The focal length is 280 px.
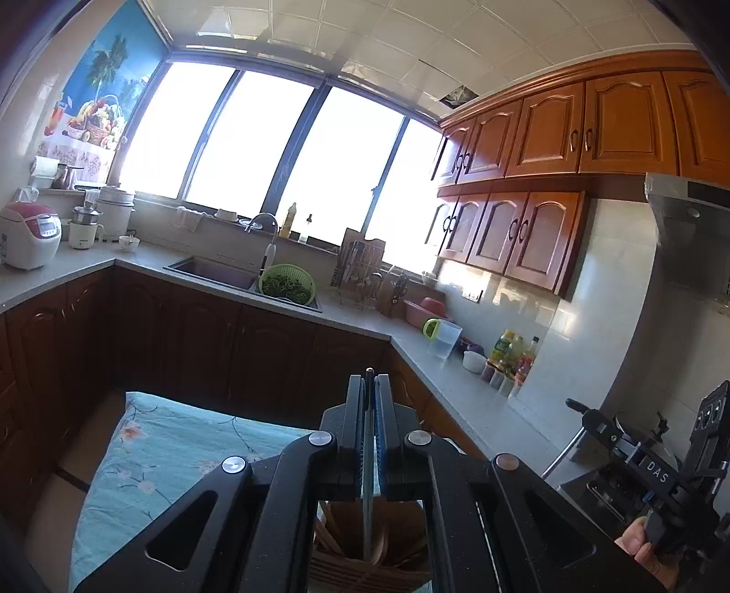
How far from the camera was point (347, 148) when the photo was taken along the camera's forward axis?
172.4cm

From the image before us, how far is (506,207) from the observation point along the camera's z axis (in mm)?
1196

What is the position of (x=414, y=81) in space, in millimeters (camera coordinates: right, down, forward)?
(284, -1462, 1326)

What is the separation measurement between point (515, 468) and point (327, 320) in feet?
4.017

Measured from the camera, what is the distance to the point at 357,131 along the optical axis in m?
1.701

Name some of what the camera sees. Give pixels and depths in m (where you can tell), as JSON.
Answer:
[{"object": "wooden utensil holder", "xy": [365, 552]}, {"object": "thin metal chopstick", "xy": [367, 492]}, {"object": "rice cooker", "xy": [27, 233]}, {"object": "blue floral cloth", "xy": [159, 455], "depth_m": 0.313}]

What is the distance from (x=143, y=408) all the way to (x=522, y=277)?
1284mm

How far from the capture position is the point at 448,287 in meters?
2.022

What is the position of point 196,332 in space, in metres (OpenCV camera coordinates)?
(-0.785, 0.094, 1.094)

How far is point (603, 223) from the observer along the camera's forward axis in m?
0.726

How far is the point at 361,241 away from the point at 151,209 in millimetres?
1391

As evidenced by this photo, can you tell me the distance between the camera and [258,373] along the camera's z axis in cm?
124.3

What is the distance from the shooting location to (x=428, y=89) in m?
1.371

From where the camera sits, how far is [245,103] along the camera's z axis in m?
1.414

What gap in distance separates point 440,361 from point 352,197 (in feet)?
4.136

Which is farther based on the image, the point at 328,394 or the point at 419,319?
the point at 419,319

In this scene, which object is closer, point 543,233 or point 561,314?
point 561,314

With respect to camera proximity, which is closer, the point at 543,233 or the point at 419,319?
the point at 543,233
